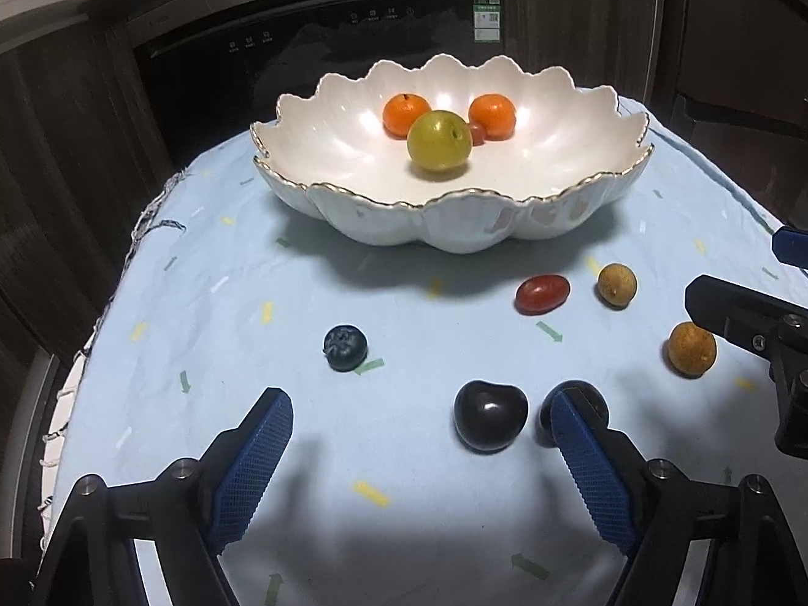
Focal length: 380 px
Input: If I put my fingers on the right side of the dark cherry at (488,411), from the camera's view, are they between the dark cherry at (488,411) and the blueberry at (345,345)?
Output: No
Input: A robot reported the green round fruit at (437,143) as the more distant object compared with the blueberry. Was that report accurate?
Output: Yes
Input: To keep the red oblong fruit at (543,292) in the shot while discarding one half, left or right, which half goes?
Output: Left
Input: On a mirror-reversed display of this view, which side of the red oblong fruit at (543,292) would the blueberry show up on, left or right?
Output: Right
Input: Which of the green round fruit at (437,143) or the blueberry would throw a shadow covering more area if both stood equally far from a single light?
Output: The green round fruit
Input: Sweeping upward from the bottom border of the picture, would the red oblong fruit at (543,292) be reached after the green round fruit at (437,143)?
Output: No
